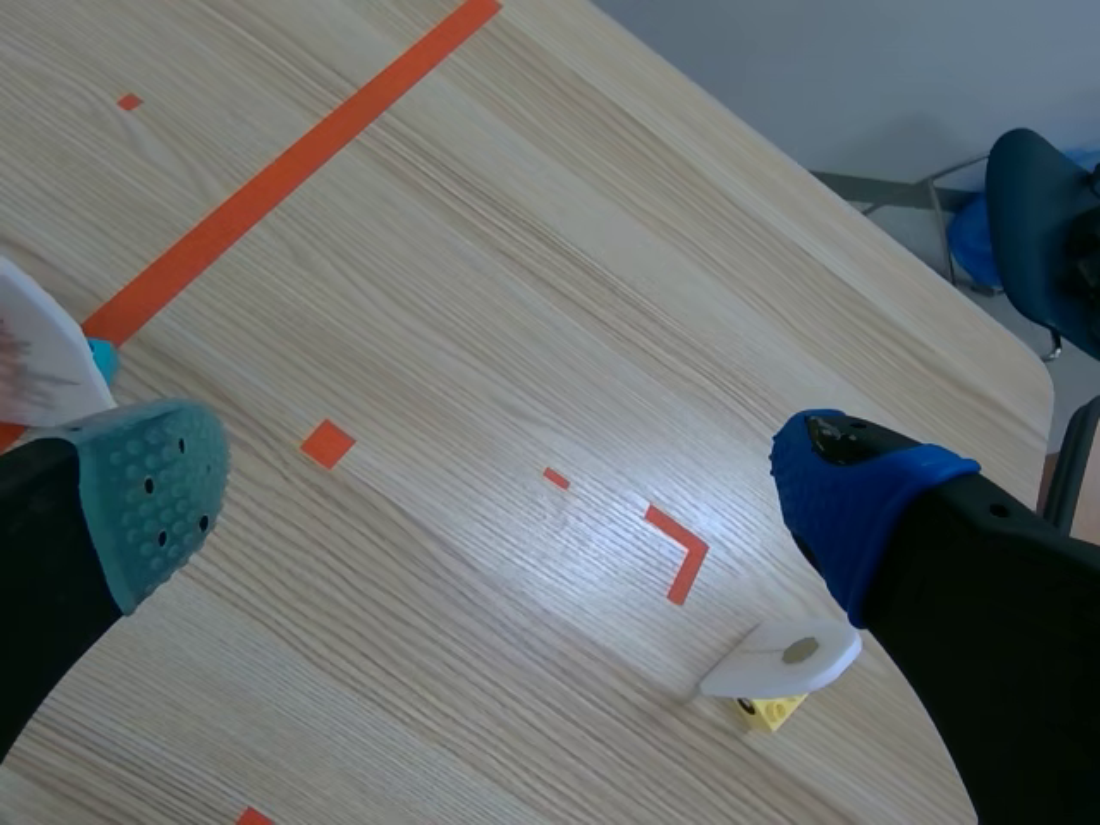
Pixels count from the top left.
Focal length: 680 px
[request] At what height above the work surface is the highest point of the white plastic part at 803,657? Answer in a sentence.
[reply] Its top is 3.4 inches up.
